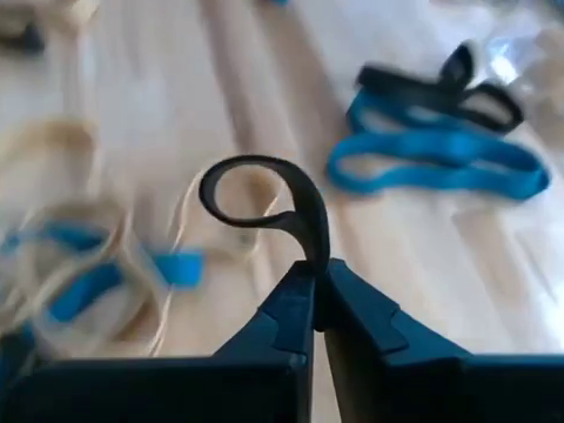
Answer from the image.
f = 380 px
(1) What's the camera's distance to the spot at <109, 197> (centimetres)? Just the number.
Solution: 20.6
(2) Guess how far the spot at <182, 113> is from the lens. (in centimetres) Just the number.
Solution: 24.7
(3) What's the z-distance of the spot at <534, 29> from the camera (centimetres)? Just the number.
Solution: 39.9
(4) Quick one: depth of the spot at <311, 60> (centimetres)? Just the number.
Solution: 29.9
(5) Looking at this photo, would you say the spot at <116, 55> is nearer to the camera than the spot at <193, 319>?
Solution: No.
